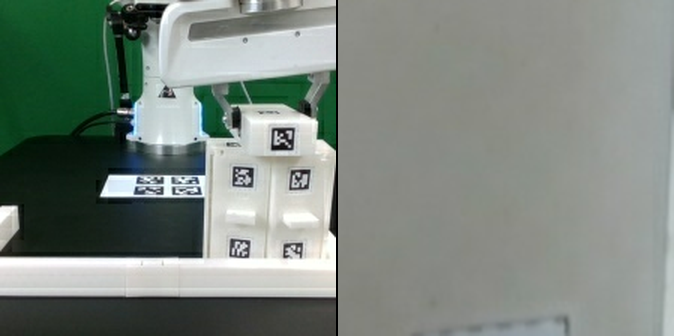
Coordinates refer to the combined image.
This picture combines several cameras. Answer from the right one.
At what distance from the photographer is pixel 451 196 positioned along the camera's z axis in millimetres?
72

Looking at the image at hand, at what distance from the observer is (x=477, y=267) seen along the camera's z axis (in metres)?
0.074

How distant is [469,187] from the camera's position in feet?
0.237

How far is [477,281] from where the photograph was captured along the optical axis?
74mm

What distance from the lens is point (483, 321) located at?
0.075 meters

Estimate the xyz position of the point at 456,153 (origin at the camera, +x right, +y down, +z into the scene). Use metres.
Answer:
(-0.008, -0.001, 0.071)

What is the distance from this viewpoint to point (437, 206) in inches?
2.82

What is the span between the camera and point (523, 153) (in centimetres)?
7.3

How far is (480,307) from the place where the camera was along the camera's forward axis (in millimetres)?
74

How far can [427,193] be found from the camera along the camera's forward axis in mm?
71
